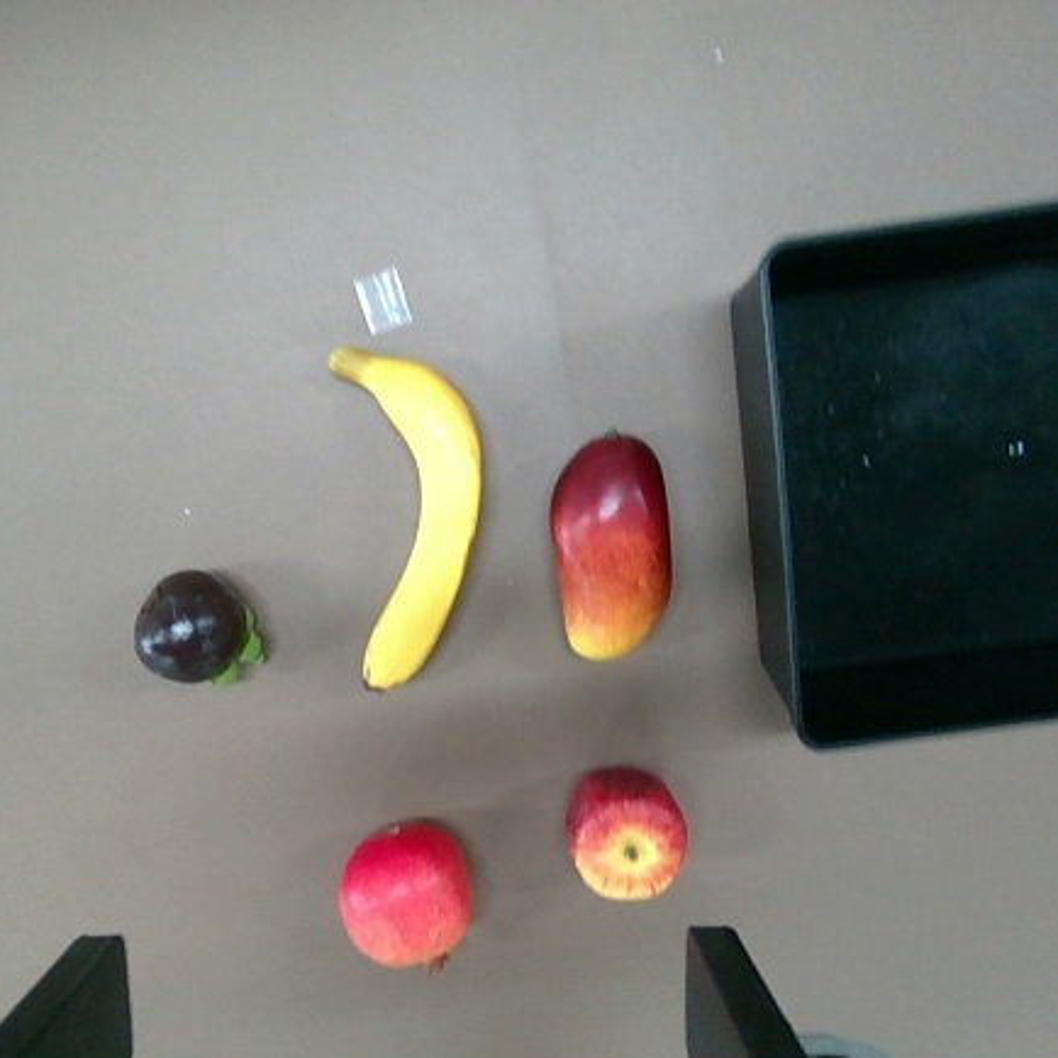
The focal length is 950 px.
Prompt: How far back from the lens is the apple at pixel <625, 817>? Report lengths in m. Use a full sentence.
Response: Relative to the camera, the apple at pixel <625, 817> sits at a depth of 0.508 metres.

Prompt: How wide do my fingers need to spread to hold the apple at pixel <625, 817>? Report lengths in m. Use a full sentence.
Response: A grasp on the apple at pixel <625, 817> requires a jaw opening of about 0.063 metres.

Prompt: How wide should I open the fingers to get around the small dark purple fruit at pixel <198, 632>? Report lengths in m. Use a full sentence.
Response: The small dark purple fruit at pixel <198, 632> is approximately 0.064 metres in width.

